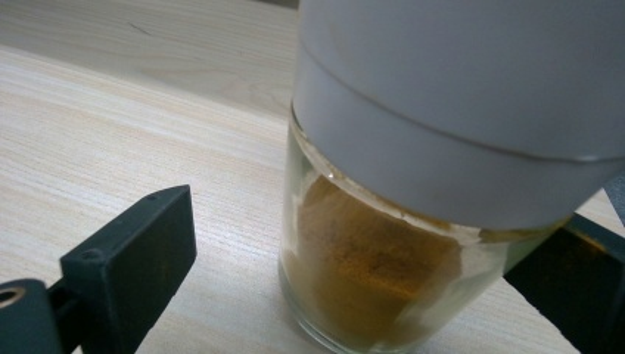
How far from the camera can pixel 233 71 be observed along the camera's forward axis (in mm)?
248

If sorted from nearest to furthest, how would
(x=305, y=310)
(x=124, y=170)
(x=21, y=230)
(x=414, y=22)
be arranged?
(x=414, y=22), (x=305, y=310), (x=21, y=230), (x=124, y=170)

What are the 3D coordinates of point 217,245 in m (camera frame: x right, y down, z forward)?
(-0.042, 0.031, 0.144)

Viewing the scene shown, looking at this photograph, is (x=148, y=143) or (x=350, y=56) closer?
(x=350, y=56)

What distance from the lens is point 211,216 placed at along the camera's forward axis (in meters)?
0.154

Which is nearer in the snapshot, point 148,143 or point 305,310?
point 305,310

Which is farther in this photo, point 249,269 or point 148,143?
point 148,143

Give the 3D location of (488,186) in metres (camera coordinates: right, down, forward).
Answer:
(0.030, 0.002, 0.054)

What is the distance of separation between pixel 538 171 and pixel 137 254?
7.6cm

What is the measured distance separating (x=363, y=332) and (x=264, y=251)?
60 millimetres

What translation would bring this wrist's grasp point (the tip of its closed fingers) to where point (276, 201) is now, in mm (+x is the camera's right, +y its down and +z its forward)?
(-27, 6, 53)

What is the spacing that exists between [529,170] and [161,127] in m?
0.193

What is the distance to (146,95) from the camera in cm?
21.4

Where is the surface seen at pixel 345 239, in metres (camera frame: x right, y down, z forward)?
(0.008, 0.015, 0.074)

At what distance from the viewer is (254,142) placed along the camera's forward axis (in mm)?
194

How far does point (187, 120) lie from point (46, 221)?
91 mm

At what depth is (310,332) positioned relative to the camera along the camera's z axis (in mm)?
119

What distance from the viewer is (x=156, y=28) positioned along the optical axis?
282mm

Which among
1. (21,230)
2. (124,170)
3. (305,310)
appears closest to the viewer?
(305,310)

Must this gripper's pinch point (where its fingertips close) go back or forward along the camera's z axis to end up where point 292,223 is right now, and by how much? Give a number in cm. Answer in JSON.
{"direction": "back", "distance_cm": 2.2}

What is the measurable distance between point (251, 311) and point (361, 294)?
0.059 meters

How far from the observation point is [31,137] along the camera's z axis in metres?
0.174

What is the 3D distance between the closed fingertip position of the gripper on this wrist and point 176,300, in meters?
0.075

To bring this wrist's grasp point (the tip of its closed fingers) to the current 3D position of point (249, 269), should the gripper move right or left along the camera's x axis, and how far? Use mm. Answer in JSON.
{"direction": "left", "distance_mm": 36}

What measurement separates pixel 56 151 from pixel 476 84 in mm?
205

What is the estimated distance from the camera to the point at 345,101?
0.056 meters

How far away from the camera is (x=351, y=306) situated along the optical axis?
92 millimetres
